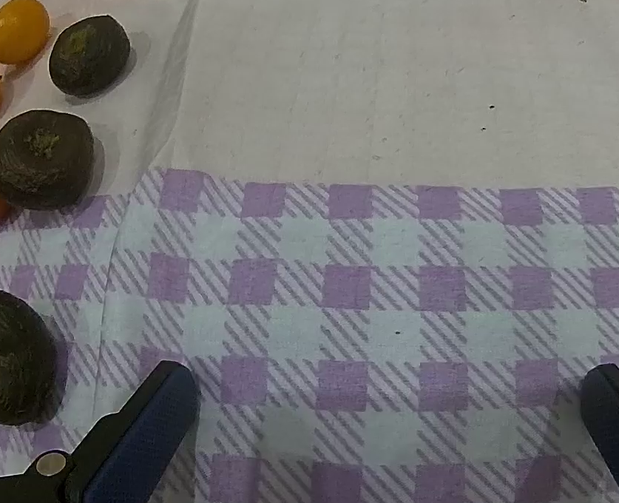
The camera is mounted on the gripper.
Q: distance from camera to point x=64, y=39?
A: approximately 16.1 cm
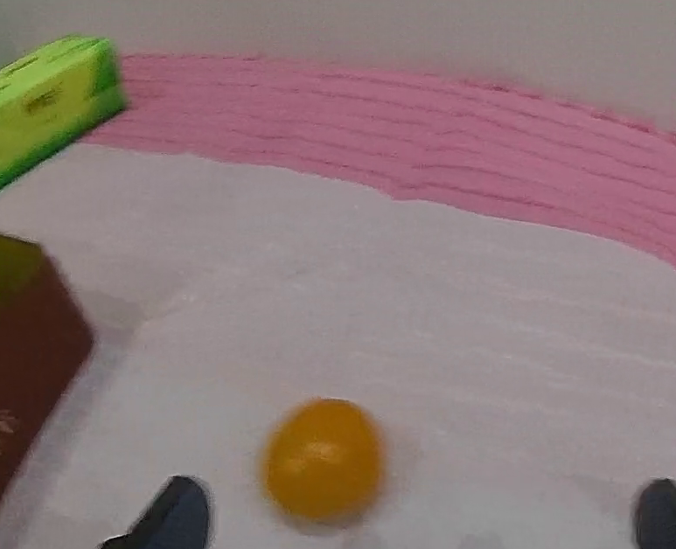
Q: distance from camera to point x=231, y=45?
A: approximately 43.3 cm
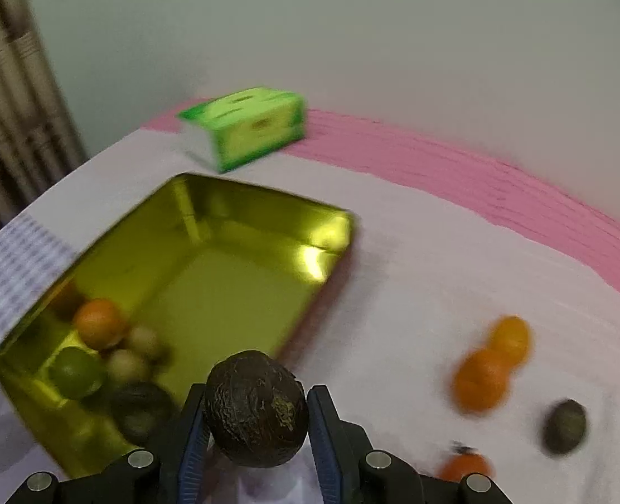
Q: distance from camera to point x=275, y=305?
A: approximately 24.2 cm
